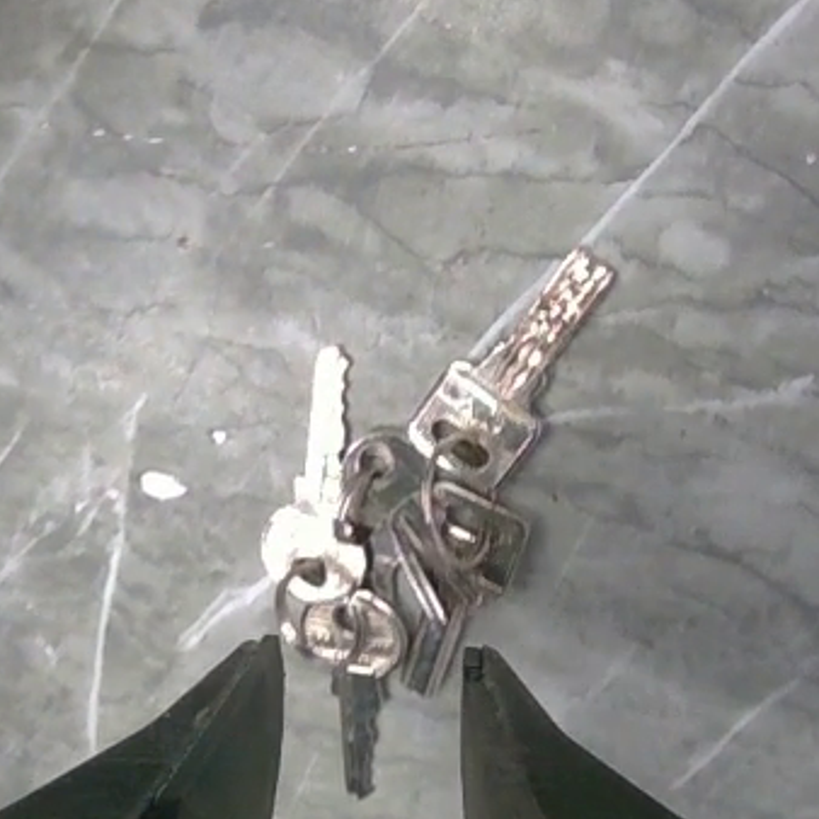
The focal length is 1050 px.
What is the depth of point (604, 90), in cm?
14.8
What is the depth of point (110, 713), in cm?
21.2
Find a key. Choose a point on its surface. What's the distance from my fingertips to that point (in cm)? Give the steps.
Where the fingertips would meet: pixel (365, 665), depth: about 14.9 cm
Key: pixel (476, 427), depth: about 17.0 cm
Forward = object depth - fingertip depth = 17.0 - 14.9 = 2.1 cm
Right of the fingertips: about 1.7 cm
Down from the fingertips: about -3.6 cm
Total distance = sqrt(forward^2 + right^2 + down^2) = sqrt(2.1^2 + 1.7^2 + (-3.6)^2) = 4.5 cm
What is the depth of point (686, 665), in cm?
17.8
